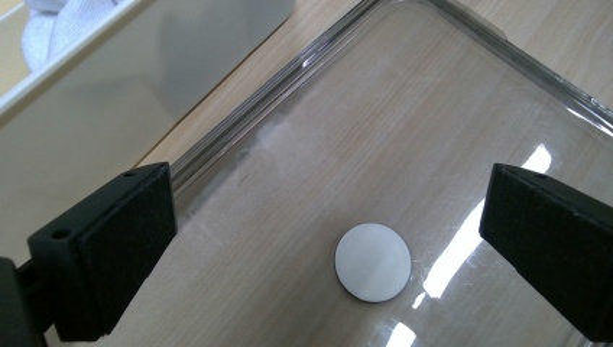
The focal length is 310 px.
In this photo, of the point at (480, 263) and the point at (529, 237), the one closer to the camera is the point at (529, 237).
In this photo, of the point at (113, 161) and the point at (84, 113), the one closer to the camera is the point at (84, 113).
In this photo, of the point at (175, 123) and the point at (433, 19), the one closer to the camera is the point at (175, 123).
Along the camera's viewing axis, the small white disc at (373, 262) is 146 millimetres out.
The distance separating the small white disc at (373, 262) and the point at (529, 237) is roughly 80 millimetres.
